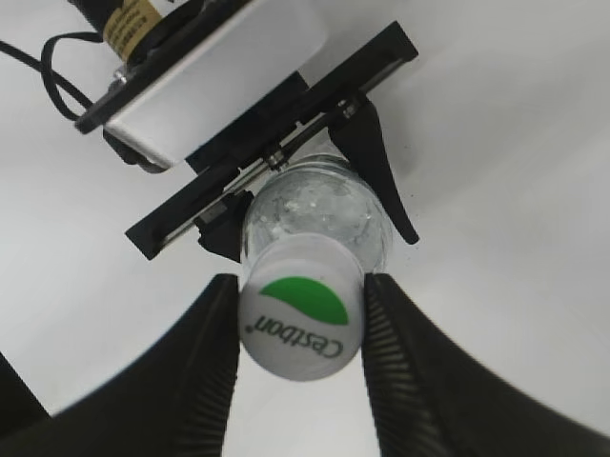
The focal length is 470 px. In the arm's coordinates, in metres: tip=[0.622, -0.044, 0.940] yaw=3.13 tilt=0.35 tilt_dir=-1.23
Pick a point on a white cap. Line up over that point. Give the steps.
White cap: at (301, 322)
Going straight down, the gripper lands at: (302, 309)
Error right in the image ≈ 0.002 m
Error up in the image ≈ 0.003 m
Image right, in the arm's axes = (cos(yaw), sin(yaw)) = (cos(3.13), sin(3.13)) = (-1.000, 0.012)
Image up, in the arm's axes = (-sin(yaw), cos(yaw)) = (-0.012, -1.000)
Move = error right * image right + error up * image up = 0.002 * (-1.000, 0.012) + 0.003 * (-0.012, -1.000) = (-0.002, -0.003) m
Goal = tip + move = (0.622, -0.044) + (-0.002, -0.003) = (0.620, -0.047) m
Distance to move = sqrt((-0.002)^2 + (-0.003)^2) = 0.004 m
Lined up already (within 0.02 m)? 0.004 < 0.02, so yes
